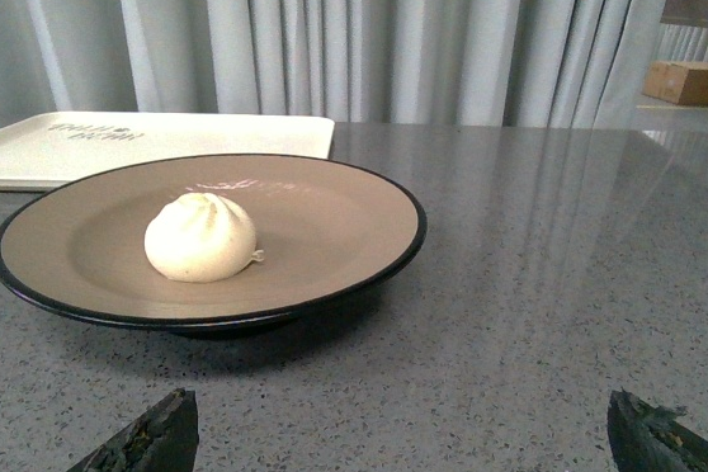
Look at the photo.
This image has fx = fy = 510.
Question: Tell me whether the plate near 340,227 sits left of the fingers. True or false?
Answer: true

Question: Would the hand remain short of the plate near 340,227 following a 0.5 meters forward move along its axis? True or false?
Answer: false

Question: lateral delta fingertips to the cream-white bun
In meters, please. Round it. Digits only. Use signs: + is right.
Answer: -0.08

